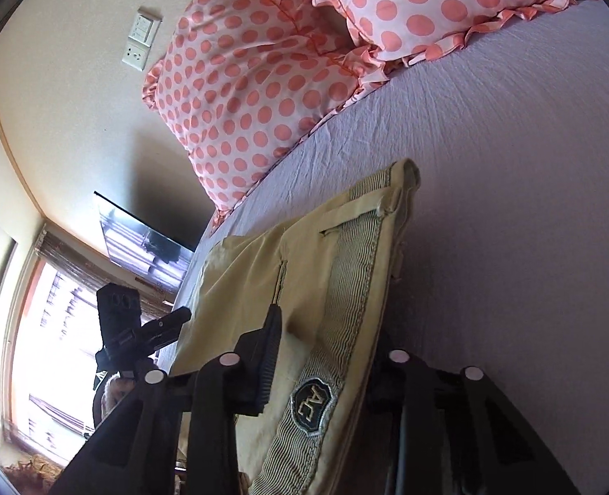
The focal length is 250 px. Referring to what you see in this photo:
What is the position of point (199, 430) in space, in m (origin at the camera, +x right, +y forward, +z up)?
(-0.028, 0.050, -0.048)

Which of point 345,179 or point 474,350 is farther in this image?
point 345,179

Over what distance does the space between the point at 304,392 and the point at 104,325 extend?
296 mm

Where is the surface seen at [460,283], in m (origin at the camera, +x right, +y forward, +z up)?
(0.065, 0.091, -0.015)

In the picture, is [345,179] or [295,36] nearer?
[345,179]

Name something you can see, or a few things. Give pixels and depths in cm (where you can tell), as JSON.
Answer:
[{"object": "pants", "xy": [313, 308], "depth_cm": 11.4}, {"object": "window", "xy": [45, 329]}, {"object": "socket", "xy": [134, 55]}]

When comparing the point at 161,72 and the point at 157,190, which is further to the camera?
the point at 157,190

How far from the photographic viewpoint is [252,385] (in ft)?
0.242

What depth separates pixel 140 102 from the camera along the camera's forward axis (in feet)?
1.778

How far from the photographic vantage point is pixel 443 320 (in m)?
0.090

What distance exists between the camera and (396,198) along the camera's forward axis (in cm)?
9.8

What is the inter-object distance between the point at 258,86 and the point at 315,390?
0.414 metres

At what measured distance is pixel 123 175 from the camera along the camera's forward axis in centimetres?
87.0

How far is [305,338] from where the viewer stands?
0.357 feet

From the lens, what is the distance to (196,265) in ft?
1.915

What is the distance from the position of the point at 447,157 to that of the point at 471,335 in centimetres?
10.2

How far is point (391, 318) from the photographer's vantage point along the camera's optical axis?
0.367ft

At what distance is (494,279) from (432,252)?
0.036m
